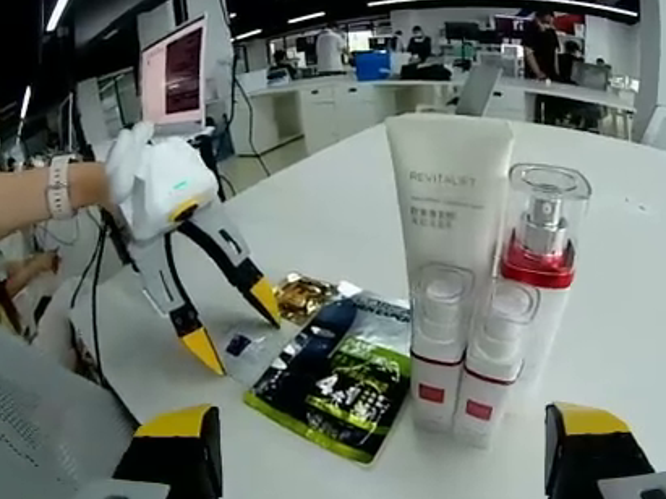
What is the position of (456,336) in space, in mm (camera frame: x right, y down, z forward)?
(57, 41, 149)

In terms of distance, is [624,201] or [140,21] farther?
[140,21]

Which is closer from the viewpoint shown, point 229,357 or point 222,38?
point 229,357

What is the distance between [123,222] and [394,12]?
623.3cm

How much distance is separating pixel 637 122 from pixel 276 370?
3155 mm

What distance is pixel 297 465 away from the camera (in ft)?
0.646

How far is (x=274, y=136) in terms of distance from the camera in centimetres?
375.7

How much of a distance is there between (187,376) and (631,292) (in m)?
0.452

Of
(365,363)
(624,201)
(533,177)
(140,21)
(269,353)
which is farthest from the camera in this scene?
(140,21)

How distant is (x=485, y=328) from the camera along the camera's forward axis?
0.138 metres

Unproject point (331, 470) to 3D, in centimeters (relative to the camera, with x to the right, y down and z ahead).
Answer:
(-0.6, 14.3, 19.1)

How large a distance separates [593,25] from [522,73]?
325.3 cm

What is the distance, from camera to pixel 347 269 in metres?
0.383

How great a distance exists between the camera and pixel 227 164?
11.902 ft

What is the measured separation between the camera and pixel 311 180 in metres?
0.656

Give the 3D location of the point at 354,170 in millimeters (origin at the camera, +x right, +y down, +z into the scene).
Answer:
(39, -156, 667)

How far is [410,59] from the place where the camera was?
113.22 inches

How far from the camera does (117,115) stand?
13.923ft

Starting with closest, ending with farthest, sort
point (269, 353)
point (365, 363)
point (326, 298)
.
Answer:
point (365, 363) < point (269, 353) < point (326, 298)

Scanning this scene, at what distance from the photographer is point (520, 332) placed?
0.127 meters

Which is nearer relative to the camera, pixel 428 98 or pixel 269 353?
pixel 269 353

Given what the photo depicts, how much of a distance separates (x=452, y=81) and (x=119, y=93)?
15.706ft

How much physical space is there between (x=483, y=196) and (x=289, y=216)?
41.4 cm
